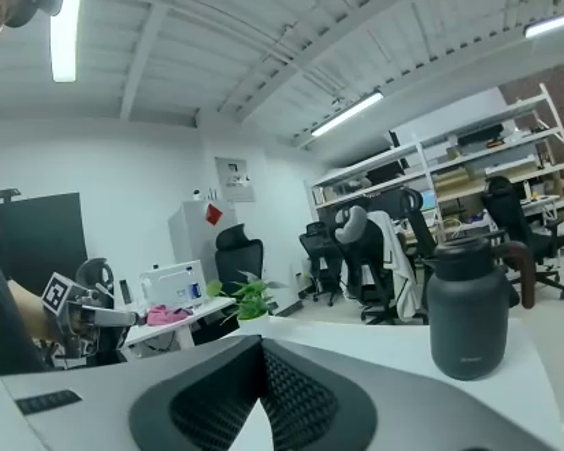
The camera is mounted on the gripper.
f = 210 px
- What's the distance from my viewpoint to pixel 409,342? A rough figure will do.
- 39cm
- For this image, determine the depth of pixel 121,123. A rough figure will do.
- 183cm
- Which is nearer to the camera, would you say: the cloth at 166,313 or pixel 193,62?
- the cloth at 166,313
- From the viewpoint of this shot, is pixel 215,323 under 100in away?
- yes
